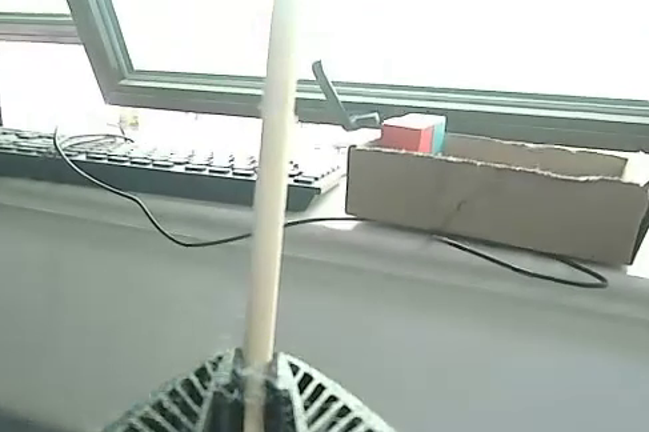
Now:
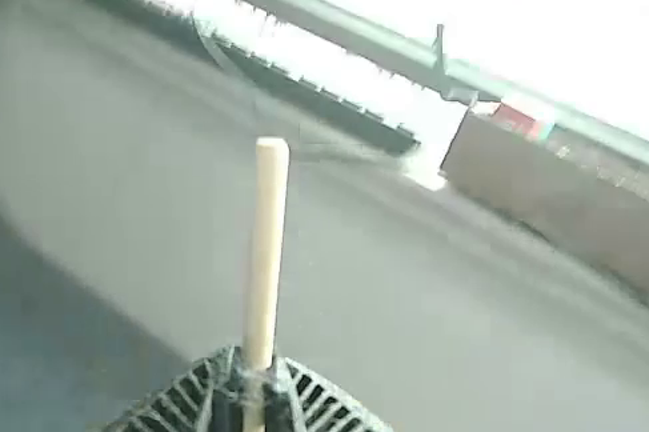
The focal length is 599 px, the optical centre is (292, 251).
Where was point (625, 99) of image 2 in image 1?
[513, 67]
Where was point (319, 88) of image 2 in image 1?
[206, 170]
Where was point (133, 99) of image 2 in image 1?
[39, 240]
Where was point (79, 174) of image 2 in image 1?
[14, 329]
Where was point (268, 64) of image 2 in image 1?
[149, 165]
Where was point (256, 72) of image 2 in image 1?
[140, 177]
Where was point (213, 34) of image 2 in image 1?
[87, 154]
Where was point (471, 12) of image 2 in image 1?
[341, 38]
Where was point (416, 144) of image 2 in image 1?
[317, 192]
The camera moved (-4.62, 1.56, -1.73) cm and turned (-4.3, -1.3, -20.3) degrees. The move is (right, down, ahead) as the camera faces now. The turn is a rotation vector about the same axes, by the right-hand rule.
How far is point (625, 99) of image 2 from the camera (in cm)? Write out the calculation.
In image 1: (513, 67)
Lens distortion: small
With the camera's turn undone = (513, 67) rotated by (4.3, 1.3, 20.3) degrees = (593, 110)
Disparity in x = 593 − 625 = -32 px
Pixels from centre = 593 − 292 = 301 px
Depth = (focal length × move right − pixels from centre × move ahead) ÷ disparity = (599 × (-4.62) − 301 × (-1.73)) ÷ (-32) = (-2767.38 − (-520.73)) ÷ (-32) = -2246.65 ÷ (-32) = 70.2 cm
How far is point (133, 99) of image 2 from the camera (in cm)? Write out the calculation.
In image 1: (39, 240)
Lens distortion: small
With the camera's turn undone = (39, 240) rotated by (4.3, 1.3, 20.3) degrees = (80, 111)
Disparity in x = 80 − 133 = -53 px
Pixels from centre = 80 − 292 = -212 px
Depth = (focal length × move right − pixels from centre × move ahead) ÷ disparity = (599 × (-4.62) − (-212) × (-1.73)) ÷ (-53) = (-2767.38 − 366.76) ÷ (-53) = -3134.14 ÷ (-53) = 59.1 cm
